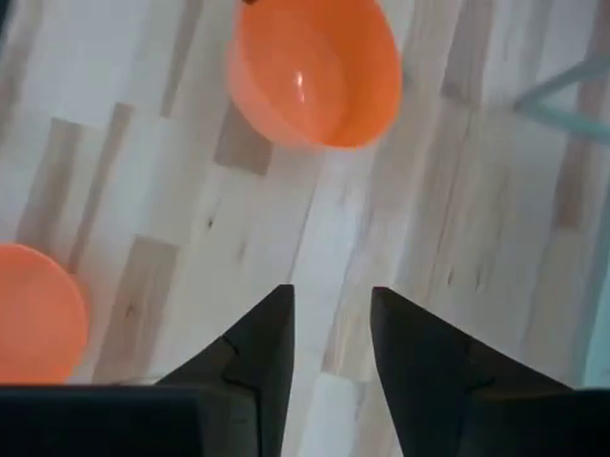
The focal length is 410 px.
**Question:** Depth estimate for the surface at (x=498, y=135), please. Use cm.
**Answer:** About 38.3 cm from the camera.

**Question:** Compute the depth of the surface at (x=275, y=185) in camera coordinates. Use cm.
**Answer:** Estimated at 35.0 cm.

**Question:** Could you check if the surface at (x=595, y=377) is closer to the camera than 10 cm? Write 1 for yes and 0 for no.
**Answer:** 0

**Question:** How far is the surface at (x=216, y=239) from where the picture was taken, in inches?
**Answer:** Close to 13.4 in.

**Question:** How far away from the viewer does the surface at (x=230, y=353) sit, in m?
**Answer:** Somewhere near 0.068 m.

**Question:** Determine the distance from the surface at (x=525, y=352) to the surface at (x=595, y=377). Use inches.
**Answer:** Estimated: 5.8 in.

